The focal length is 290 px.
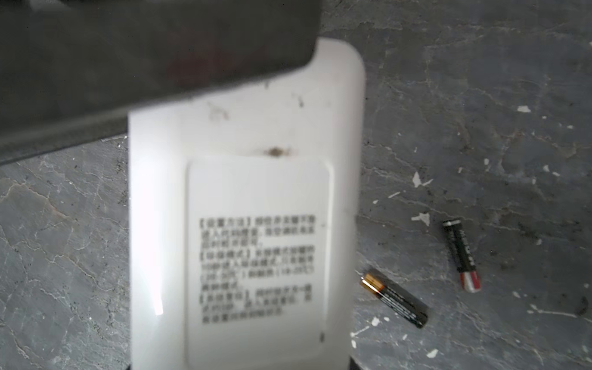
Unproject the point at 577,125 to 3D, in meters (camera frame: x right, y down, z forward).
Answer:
(0.170, -0.034, 0.214)

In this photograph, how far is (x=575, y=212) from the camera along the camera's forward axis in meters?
0.207

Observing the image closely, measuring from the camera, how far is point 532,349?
0.648ft

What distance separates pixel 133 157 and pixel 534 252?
23.7cm

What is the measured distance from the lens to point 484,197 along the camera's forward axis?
0.212 metres

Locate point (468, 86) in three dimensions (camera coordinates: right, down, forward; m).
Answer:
(0.114, -0.062, 0.223)

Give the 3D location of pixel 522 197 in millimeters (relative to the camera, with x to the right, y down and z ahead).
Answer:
(140, 8, 210)

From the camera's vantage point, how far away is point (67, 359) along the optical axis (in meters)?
0.220

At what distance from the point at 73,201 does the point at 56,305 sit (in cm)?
9.1

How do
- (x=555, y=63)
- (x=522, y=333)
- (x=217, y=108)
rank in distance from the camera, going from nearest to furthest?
(x=217, y=108) → (x=522, y=333) → (x=555, y=63)

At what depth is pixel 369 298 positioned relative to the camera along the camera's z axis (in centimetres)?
20.9

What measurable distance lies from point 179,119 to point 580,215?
0.807 ft

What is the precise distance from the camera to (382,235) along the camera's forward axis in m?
0.214

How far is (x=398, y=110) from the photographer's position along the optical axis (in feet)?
0.738

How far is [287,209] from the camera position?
6.2cm

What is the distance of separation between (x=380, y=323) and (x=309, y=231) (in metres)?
0.170

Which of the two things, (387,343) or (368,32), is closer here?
(387,343)

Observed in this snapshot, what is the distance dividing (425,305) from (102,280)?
0.254 metres

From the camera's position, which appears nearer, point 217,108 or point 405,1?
point 217,108

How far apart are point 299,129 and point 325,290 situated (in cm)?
3.4

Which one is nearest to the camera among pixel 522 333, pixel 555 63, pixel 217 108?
pixel 217 108

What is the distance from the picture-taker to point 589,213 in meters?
0.206

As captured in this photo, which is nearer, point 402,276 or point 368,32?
point 402,276
